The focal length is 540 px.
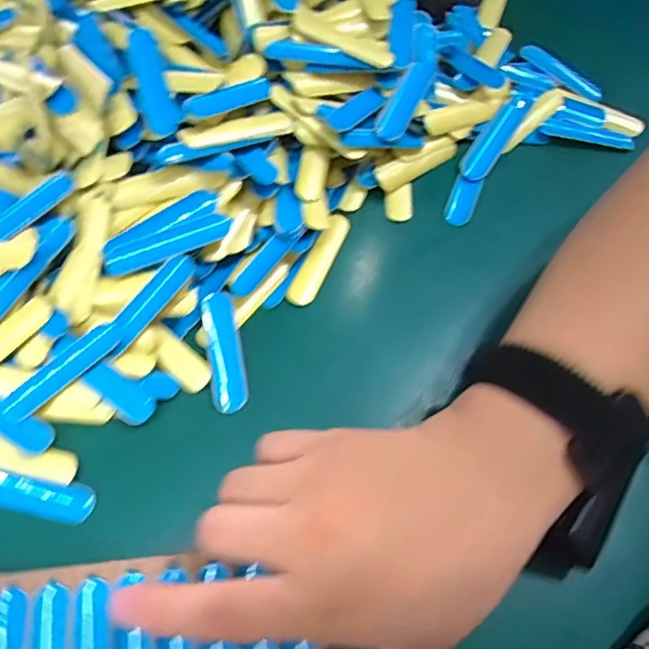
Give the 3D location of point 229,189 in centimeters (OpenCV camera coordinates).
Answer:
(-5.0, -7.1, 28.4)

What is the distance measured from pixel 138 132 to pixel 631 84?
2.357ft

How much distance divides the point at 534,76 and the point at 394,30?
11.1cm

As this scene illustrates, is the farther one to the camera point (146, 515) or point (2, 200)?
point (2, 200)

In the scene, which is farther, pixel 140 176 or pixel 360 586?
pixel 140 176

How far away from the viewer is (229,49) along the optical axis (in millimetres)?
303

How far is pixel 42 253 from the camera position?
26.0 centimetres

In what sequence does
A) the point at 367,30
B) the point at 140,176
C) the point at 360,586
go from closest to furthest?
the point at 360,586 → the point at 140,176 → the point at 367,30

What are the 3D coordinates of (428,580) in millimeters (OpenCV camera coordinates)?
(33, 82, 172)

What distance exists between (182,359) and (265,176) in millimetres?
103

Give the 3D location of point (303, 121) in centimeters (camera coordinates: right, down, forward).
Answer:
(-1.2, -11.1, 29.7)

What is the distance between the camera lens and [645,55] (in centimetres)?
69.0

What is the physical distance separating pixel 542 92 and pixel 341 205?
172mm

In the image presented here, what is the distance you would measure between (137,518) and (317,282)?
5.83 inches

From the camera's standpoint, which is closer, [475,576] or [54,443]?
[475,576]

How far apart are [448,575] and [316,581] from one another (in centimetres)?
4.3

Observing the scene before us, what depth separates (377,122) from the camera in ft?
1.037

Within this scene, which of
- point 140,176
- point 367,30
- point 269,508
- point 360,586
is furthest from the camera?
point 367,30

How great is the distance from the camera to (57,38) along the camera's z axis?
1.014 ft

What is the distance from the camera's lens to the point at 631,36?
658mm

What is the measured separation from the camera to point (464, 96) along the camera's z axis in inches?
13.88

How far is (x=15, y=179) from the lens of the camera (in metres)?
0.275

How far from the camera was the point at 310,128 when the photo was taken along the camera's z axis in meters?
0.298
